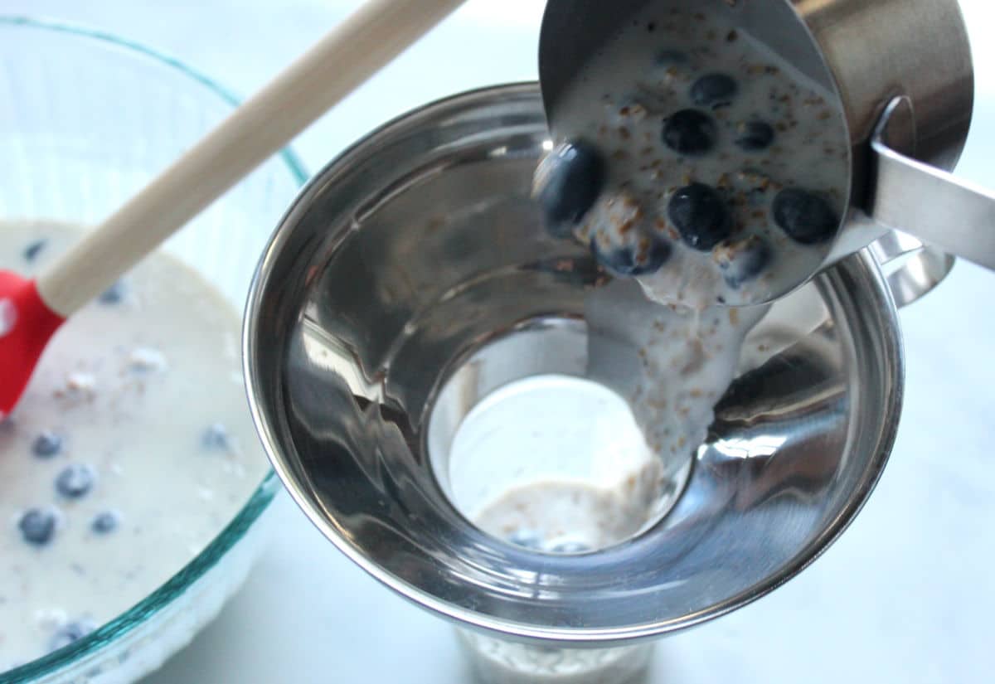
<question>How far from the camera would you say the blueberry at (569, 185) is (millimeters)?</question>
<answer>300</answer>
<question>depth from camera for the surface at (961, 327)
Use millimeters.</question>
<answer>387</answer>
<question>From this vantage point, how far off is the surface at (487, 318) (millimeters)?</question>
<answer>341</answer>
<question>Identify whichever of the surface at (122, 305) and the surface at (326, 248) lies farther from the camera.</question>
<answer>surface at (122, 305)</answer>
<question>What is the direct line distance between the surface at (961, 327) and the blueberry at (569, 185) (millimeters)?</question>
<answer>130</answer>
